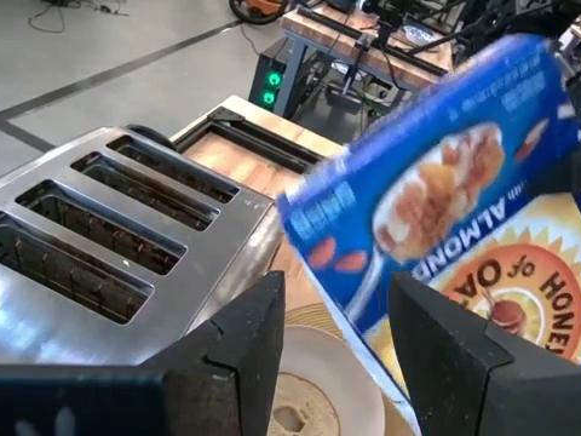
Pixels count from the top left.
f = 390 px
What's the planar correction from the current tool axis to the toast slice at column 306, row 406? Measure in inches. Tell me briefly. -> Go 0.4 in left and 11.2 in down.
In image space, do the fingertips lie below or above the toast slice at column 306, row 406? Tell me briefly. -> The fingertips appear above the toast slice at column 306, row 406 in the picture.
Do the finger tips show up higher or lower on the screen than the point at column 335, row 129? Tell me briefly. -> The finger tips are lower in the shot.
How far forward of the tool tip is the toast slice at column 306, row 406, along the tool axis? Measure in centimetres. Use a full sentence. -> The axial distance from the jaws to the toast slice at column 306, row 406 is 24.1 cm.
